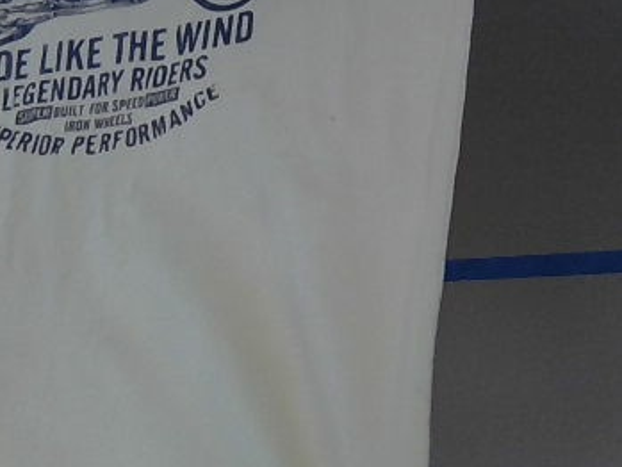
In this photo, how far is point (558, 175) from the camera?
1.185ft

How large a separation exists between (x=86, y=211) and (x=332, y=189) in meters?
0.11

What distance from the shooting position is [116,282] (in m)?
0.33

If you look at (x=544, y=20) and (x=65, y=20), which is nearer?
(x=544, y=20)

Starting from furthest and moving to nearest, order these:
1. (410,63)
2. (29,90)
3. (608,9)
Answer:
(29,90)
(608,9)
(410,63)

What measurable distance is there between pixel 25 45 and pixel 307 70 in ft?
0.47

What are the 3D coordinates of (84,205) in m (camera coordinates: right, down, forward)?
(-0.095, -0.012, 0.348)

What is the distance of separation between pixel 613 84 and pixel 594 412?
0.14 metres

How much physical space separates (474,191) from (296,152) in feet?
0.31

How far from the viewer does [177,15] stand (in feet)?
1.19

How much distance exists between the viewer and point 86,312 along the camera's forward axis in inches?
12.93

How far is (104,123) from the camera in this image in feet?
1.18

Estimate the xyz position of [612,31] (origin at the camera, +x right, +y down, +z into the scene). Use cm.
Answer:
(12.9, -8.7, 35.1)

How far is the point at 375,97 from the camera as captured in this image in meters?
0.32

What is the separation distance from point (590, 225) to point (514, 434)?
9.8 centimetres

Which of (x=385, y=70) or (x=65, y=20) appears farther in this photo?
(x=65, y=20)

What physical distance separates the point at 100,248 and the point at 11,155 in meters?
0.07

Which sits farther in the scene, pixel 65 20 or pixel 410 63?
pixel 65 20

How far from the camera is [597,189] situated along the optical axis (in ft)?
1.17

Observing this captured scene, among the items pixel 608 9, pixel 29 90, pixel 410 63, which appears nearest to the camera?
pixel 410 63

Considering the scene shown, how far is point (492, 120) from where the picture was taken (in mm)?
366

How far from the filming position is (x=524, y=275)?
0.37 meters

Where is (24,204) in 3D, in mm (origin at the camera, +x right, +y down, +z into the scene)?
(-124, -13, 360)
